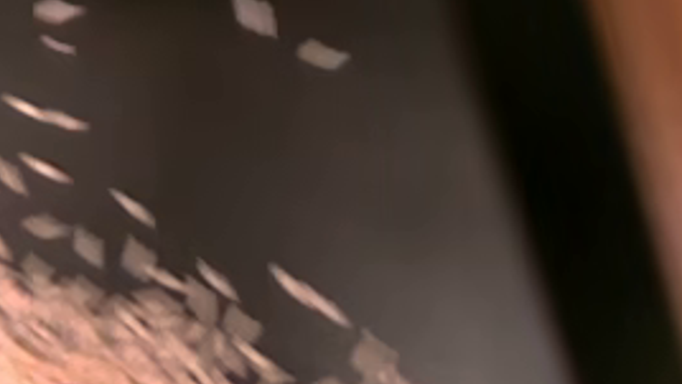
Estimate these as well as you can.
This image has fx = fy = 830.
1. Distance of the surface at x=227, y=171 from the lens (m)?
0.162m
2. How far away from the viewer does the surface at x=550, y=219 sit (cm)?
17.0cm
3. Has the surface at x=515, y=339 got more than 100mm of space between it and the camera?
Yes
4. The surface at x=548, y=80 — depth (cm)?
16.9cm
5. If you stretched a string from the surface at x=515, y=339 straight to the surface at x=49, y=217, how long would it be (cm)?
9.6cm
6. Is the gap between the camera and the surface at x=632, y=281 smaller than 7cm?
No
